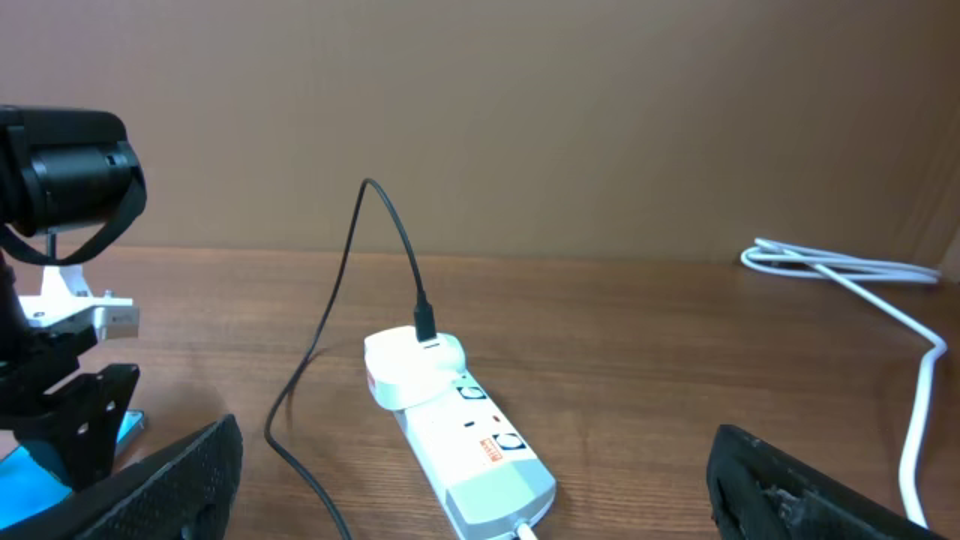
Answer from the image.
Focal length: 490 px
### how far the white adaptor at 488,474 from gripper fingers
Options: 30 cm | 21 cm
21 cm

